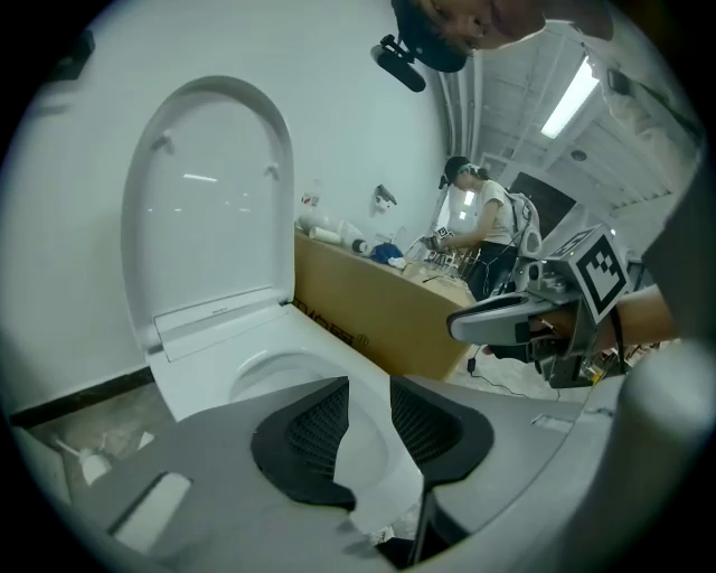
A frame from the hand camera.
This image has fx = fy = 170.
Question: Tell me how far into the scene point [265, 313] sits, measured from the camera. Measure in cm. Number only.
Answer: 39.8

Question: Point [404, 402] is how far from the camera? Measure in cm. Number only.
Answer: 8.7

Question: camera to point [264, 255] distance pls
Measure in cm. Number only.
Answer: 40.9

Question: What depth does the camera see point [377, 441] at? Measure in cm. Number only.
Answer: 29.0

